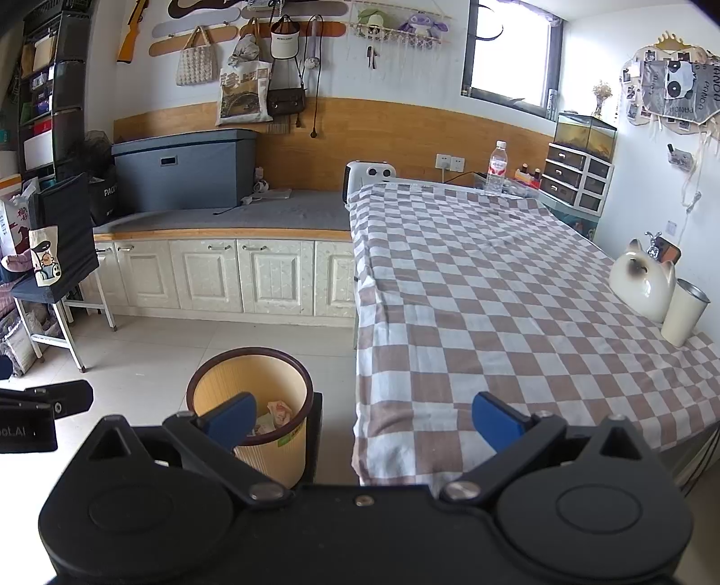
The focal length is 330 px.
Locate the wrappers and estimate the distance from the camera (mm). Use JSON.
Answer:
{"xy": [276, 413], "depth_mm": 701}

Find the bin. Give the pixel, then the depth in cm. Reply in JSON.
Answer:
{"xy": [266, 450], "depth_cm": 52.7}

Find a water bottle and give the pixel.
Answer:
(496, 167)

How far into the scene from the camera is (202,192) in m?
1.387

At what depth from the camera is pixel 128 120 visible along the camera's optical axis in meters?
1.406

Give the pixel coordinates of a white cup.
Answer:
[684,310]

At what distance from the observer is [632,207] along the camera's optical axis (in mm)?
1127

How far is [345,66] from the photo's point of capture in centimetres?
141.6

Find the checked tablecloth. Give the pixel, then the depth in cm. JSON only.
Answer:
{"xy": [495, 293], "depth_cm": 48.1}

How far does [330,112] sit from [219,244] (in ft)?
2.997

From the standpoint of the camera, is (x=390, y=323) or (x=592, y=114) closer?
(x=390, y=323)

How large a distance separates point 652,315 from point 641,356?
17.6 centimetres

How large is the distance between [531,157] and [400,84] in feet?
2.952

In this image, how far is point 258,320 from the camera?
157.4cm

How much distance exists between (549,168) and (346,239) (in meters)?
1.149

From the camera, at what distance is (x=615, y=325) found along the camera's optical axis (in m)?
0.440

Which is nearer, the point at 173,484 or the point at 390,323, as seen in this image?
the point at 173,484

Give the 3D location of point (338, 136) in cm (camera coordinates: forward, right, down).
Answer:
(162.8, -15.7, -95.3)

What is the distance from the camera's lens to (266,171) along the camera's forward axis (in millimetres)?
1694

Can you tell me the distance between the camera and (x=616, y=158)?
3.854ft

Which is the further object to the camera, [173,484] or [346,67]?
[346,67]

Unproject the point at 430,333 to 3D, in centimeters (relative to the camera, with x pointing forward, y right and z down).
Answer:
(37.5, 7.1, 2.4)
